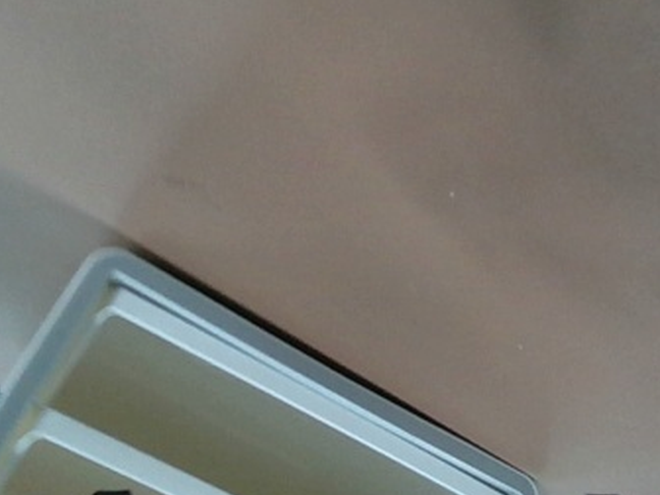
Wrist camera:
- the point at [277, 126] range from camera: 264 millimetres
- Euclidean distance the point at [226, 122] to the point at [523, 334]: 147 millimetres
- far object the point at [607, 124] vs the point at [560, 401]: The point at [560, 401]
